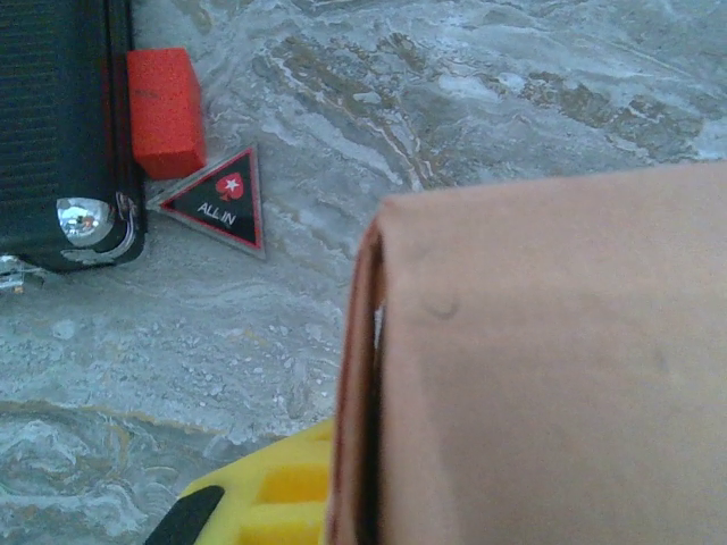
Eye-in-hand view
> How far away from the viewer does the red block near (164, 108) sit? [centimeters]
I'd say 22.3 centimeters.
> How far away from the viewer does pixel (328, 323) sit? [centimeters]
I'd say 23.7 centimeters.
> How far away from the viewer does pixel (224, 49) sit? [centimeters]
I'd say 26.6 centimeters.
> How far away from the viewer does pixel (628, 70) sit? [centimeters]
I'd say 29.2 centimeters.
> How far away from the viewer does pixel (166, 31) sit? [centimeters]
I'd say 26.5 centimeters.
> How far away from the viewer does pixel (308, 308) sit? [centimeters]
I'd say 23.8 centimeters.
